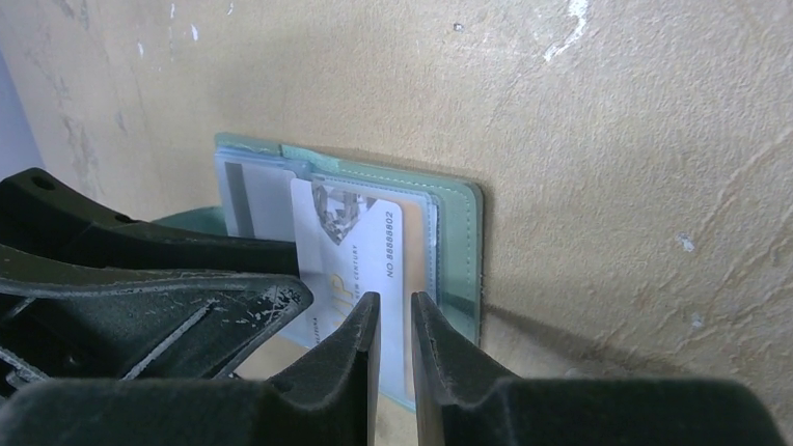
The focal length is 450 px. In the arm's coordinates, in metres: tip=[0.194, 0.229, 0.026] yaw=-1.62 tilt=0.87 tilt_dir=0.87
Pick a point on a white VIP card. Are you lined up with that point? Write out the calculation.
White VIP card: pixel (347, 223)
Spot straight below the gripper: (430, 281)
Error right in the image ≈ -0.029 m
Error up in the image ≈ 0.019 m
Image right, in the arm's axes = (cos(yaw), sin(yaw)) = (cos(-1.62), sin(-1.62)) = (-0.049, -0.999)
Image up, in the arm's axes = (-sin(yaw), cos(yaw)) = (0.999, -0.049)
Move = error right × image right + error up × image up = -0.029 × (-0.049, -0.999) + 0.019 × (0.999, -0.049) = (0.020, 0.028) m
Target = tip + move = (0.194, 0.229) + (0.020, 0.028) = (0.214, 0.257) m
Length of the move = √(0.020² + 0.028²) = 0.034 m
Lined up (within 0.02 m)? 0.034 ≥ 0.02, so no
